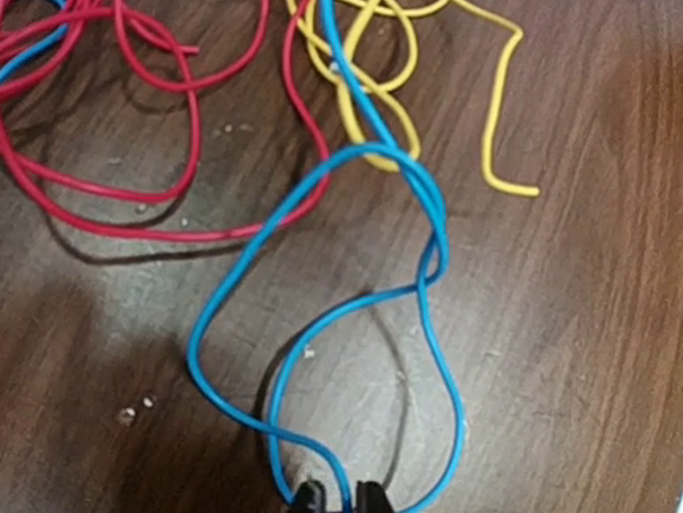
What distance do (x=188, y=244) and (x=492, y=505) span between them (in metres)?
0.105

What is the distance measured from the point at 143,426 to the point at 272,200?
0.060 m

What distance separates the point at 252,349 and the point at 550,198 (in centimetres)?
10.0

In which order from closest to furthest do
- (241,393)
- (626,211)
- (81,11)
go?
(81,11) → (241,393) → (626,211)

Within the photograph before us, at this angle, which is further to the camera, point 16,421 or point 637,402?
point 637,402

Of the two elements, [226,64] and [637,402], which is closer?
[226,64]

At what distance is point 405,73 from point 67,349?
10.9cm

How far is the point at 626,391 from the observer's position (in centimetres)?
15.5

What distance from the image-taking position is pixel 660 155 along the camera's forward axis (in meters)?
0.180

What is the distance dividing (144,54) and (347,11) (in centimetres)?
5.9

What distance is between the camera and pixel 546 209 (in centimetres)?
15.4

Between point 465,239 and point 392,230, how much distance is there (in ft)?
0.072

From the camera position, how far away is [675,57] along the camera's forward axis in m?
0.200

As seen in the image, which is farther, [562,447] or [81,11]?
[562,447]

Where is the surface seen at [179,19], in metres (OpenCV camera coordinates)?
(-0.042, -0.061, 0.125)

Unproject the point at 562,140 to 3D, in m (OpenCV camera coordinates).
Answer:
(0.072, -0.037, 0.162)

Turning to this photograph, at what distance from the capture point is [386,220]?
0.135 meters

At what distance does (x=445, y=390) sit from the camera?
0.133 meters

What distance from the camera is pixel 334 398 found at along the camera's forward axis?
0.403 ft

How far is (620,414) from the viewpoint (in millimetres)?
152

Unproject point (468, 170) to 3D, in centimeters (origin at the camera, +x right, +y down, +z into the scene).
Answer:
(3.6, -2.4, 14.6)

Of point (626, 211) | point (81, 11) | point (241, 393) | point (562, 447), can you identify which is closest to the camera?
point (81, 11)

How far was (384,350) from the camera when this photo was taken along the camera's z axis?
0.423 ft
